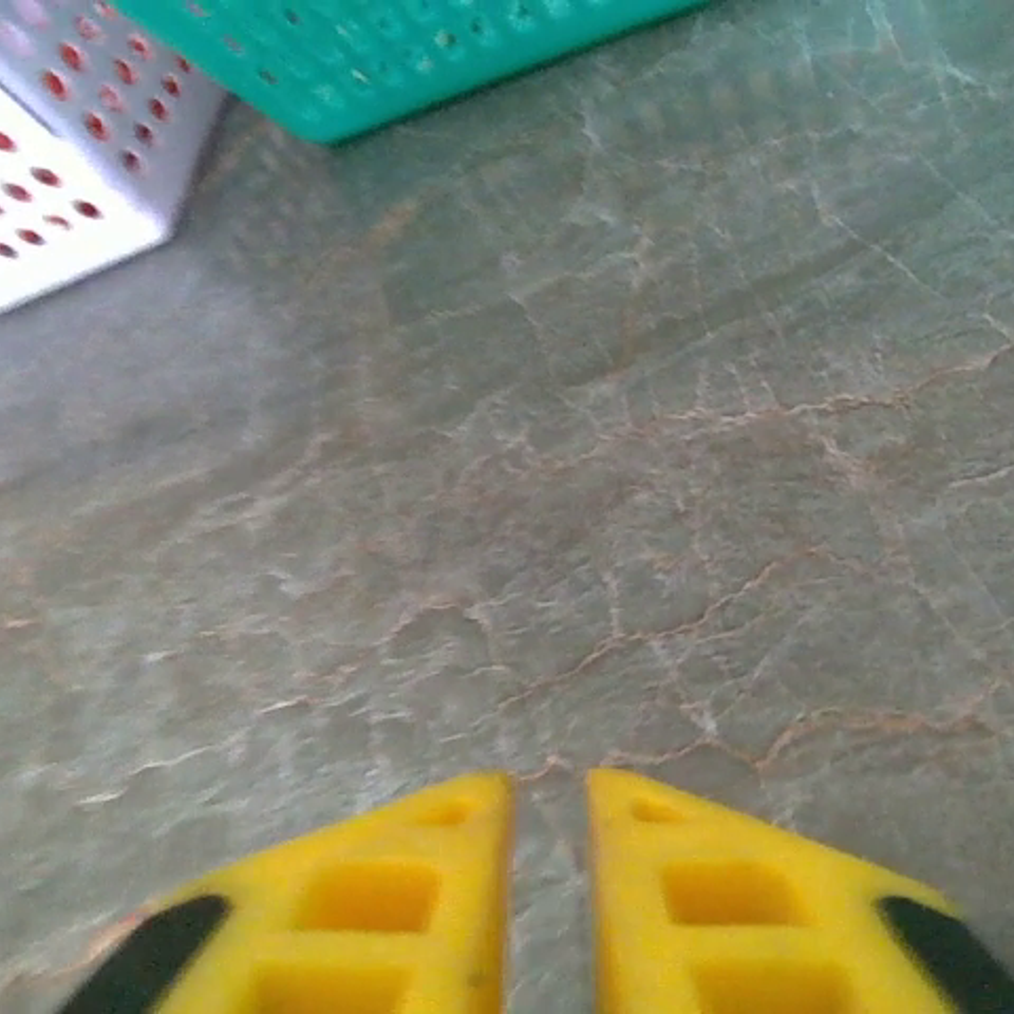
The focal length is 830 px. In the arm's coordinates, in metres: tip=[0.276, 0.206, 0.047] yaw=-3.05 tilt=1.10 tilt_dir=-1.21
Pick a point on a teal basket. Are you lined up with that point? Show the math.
Teal basket: pixel (336, 68)
Spot straight below the gripper: (659, 856)
Gap right in the picture ≈ -0.065 m
Gap up in the picture ≈ 0.204 m
Picture right, in the arm's axes = (cos(yaw), sin(yaw)) = (cos(-3.05), sin(-3.05)) = (-0.996, -0.091)
Picture up, in the arm's axes = (-sin(yaw), cos(yaw)) = (0.091, -0.996)
Move = gap right × picture right + gap up × picture up = -0.065 × (-0.996, -0.091) + 0.204 × (0.091, -0.996) = (0.083, -0.197) m
Goal = tip + move = (0.276, 0.206) + (0.083, -0.197) = (0.359, 0.009) m
Length of the move = √(0.083² + (-0.197)²) = 0.214 m
Lined up (within 0.02 m)? 0.214 ≥ 0.02, so no
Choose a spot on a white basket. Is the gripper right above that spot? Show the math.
White basket: pixel (36, 142)
Spot straight below the gripper: (659, 856)
Gap right in the picture ≈ -0.161 m
Gap up in the picture ≈ 0.206 m
Picture right, in the arm's axes = (cos(yaw), sin(yaw)) = (cos(-3.05), sin(-3.05)) = (-0.996, -0.091)
Picture up, in the arm's axes = (-sin(yaw), cos(yaw)) = (0.091, -0.996)
Move = gap right × picture right + gap up × picture up = -0.161 × (-0.996, -0.091) + 0.206 × (0.091, -0.996) = (0.179, -0.191) m
Goal = tip + move = (0.276, 0.206) + (0.179, -0.191) = (0.455, 0.015) m
Length of the move = √(0.179² + (-0.191)²) = 0.262 m
Lined up (within 0.02 m)? 0.262 ≥ 0.02, so no
